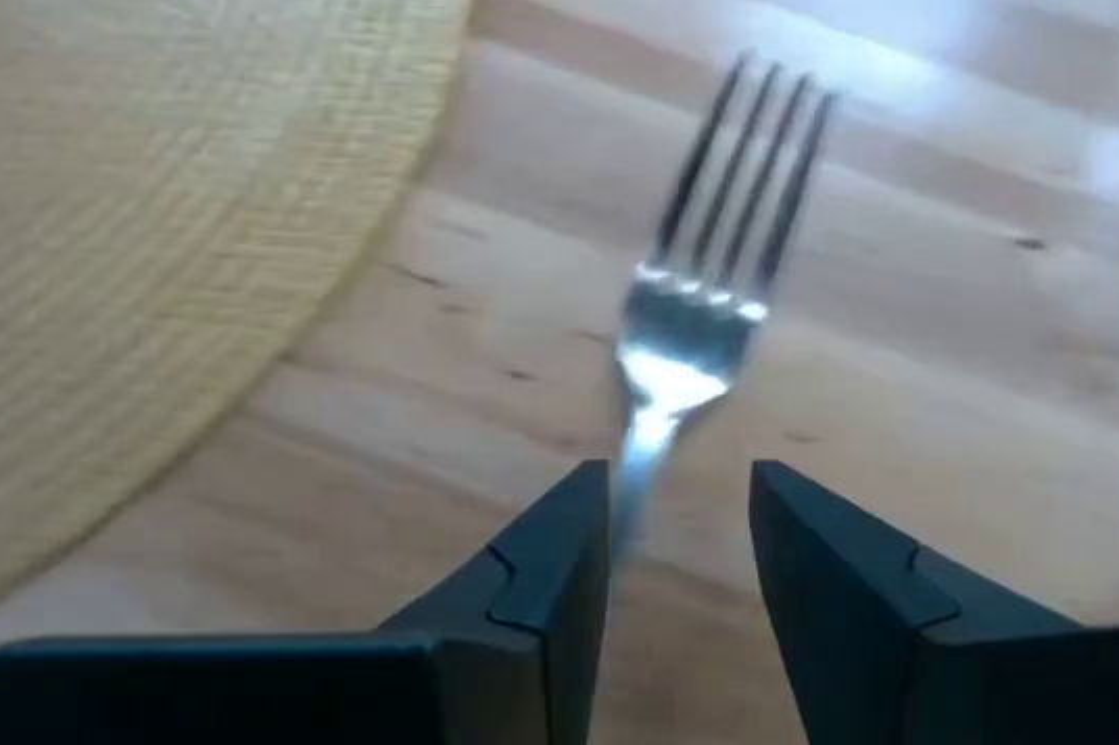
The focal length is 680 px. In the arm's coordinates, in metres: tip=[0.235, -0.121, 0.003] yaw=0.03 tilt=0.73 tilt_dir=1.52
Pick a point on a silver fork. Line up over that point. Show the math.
Silver fork: pixel (698, 307)
Going straight down, the gripper lands at: (671, 506)
Error right in the picture: about 0.006 m
Error up in the picture: about 0.042 m
Picture right, in the arm's axes = (cos(yaw), sin(yaw)) = (cos(0.03), sin(0.03)) = (1.000, 0.030)
Picture up, in the arm's axes = (-sin(yaw), cos(yaw)) = (-0.030, 1.000)
Move = error right * picture right + error up * picture up = 0.006 * (1.000, 0.030) + 0.042 * (-0.030, 1.000) = (0.005, 0.042) m
Target = tip + move = (0.235, -0.121) + (0.005, 0.042) = (0.240, -0.079) m
Length of the move = sqrt(0.005^2 + 0.042^2) = 0.042 m
Already lined up (within 0.02 m)? 0.042 >= 0.02, so no
